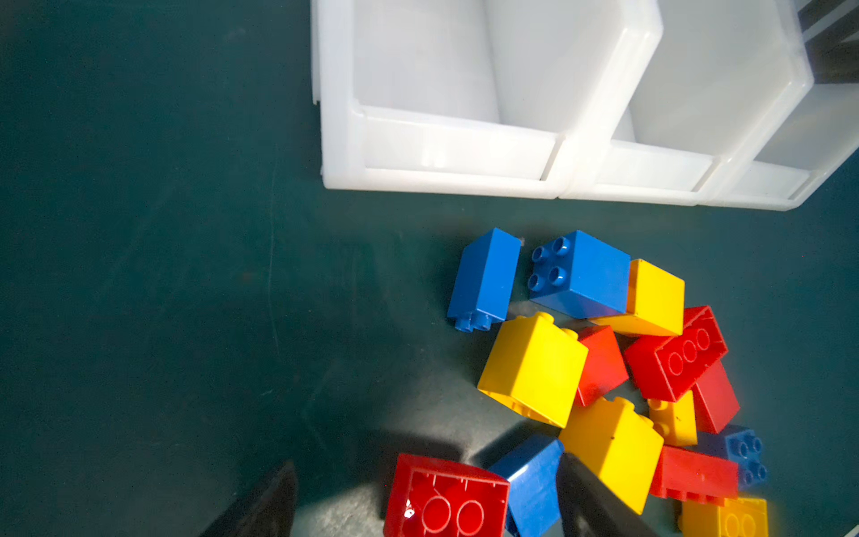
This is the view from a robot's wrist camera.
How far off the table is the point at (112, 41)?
approx. 0 mm
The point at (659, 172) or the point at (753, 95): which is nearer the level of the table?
the point at (659, 172)
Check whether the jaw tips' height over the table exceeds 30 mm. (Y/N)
Y
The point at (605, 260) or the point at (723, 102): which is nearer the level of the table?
the point at (605, 260)
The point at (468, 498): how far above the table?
approx. 18 mm
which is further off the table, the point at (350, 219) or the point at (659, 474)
the point at (659, 474)
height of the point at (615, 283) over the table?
approx. 29 mm
